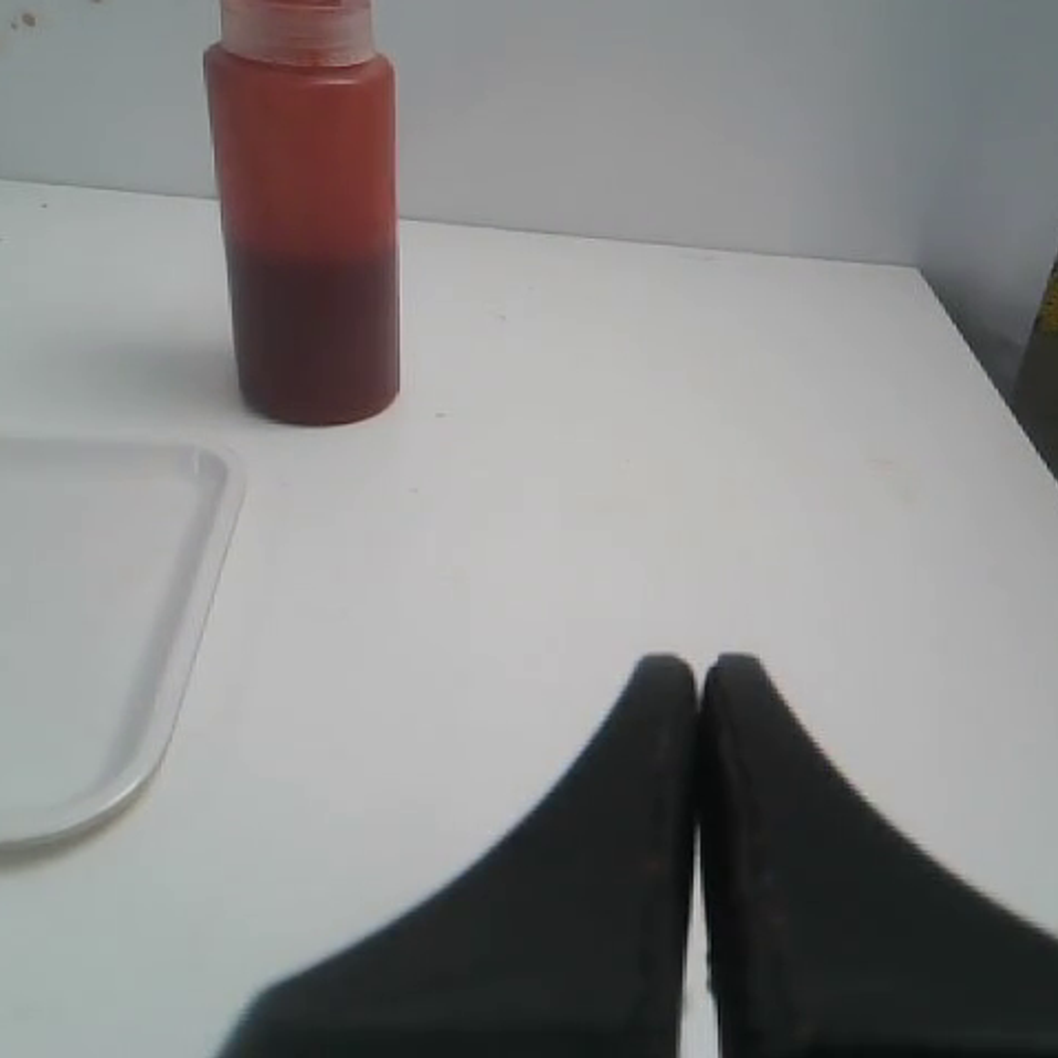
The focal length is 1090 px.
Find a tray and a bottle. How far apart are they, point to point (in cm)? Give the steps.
Tray: pixel (100, 535), depth: about 39.6 cm
Bottle: pixel (297, 76), depth: about 40.3 cm
Gap across the image: about 18.2 cm
Depth gap = 40.3 - 39.6 = 0.7 cm
Straight-line distance = sqrt(gap across the image^2 + depth gap^2) = sqrt(18.2^2 + 0.7^2) = 18.2 cm
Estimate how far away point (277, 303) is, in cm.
44.6
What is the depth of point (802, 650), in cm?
39.7
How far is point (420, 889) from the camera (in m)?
0.29
